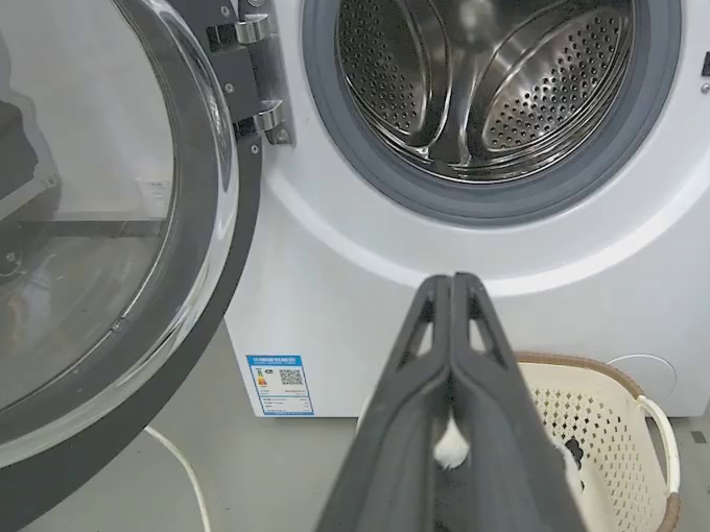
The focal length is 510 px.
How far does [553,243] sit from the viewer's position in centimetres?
52.4

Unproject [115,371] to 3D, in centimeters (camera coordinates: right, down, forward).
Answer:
(-14.5, 6.6, 35.1)

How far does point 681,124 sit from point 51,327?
533mm

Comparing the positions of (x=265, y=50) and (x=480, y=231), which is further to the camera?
(x=480, y=231)

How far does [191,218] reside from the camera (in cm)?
40.4

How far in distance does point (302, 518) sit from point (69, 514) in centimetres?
28.6

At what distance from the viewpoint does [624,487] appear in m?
0.508

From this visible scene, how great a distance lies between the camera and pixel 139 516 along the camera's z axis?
0.669 metres

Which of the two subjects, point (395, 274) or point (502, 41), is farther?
point (502, 41)

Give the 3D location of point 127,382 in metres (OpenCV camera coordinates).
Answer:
(-0.132, 0.069, 0.335)

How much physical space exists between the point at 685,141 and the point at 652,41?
104 mm

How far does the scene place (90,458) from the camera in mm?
422

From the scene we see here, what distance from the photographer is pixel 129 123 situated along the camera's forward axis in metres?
0.373

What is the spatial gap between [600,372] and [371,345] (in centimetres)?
27.1

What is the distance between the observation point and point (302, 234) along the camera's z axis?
0.556 metres

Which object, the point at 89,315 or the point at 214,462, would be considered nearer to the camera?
the point at 89,315

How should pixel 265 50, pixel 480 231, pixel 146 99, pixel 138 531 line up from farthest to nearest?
pixel 138 531
pixel 480 231
pixel 265 50
pixel 146 99

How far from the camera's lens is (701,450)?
598 mm

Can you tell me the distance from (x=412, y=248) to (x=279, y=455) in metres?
0.342

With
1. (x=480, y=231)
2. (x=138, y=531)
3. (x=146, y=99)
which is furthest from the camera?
(x=138, y=531)

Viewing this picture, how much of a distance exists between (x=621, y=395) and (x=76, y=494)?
26.61 inches

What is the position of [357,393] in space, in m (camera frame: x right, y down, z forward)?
(0.004, 0.164, 0.671)

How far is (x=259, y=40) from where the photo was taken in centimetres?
46.6
